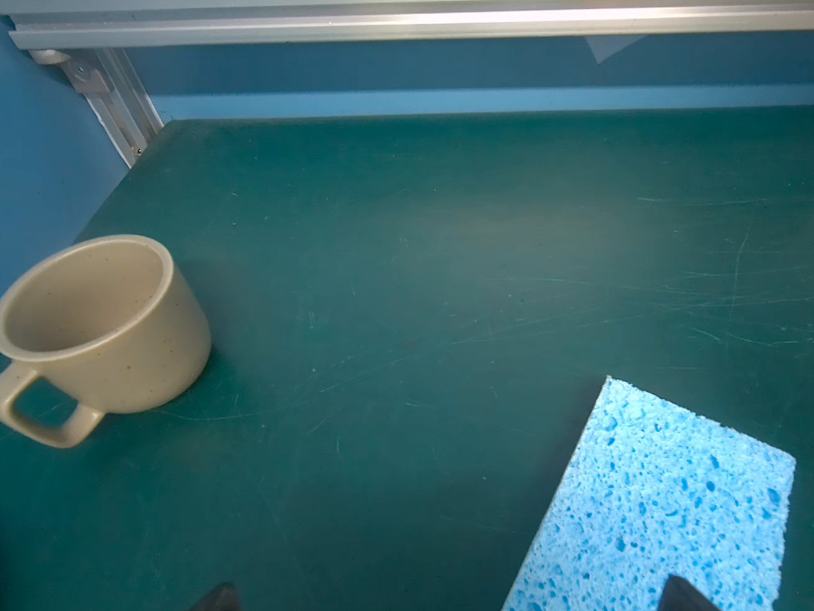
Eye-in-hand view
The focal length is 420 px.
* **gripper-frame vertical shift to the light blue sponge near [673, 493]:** down by 1.2 in
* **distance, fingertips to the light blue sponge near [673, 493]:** 4.0 in
